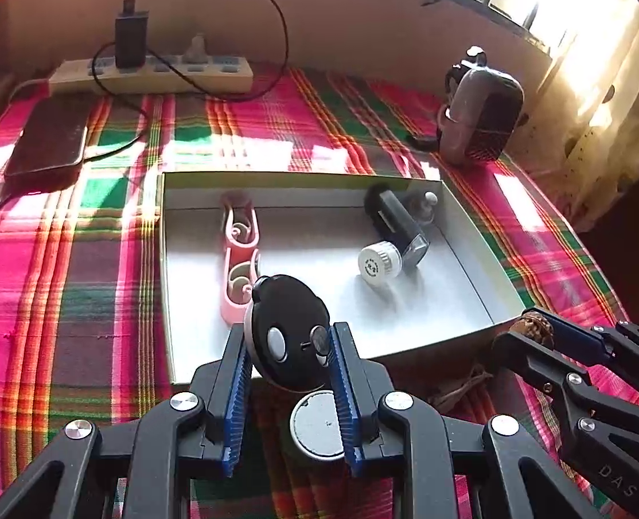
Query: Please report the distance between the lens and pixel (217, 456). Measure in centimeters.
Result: 6.5 centimeters
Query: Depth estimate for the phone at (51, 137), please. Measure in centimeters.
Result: 23.8 centimeters
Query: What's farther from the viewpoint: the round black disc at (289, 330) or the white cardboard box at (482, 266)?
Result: the white cardboard box
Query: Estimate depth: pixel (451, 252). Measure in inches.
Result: 11.8 inches
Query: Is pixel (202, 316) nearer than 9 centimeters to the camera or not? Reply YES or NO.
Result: NO
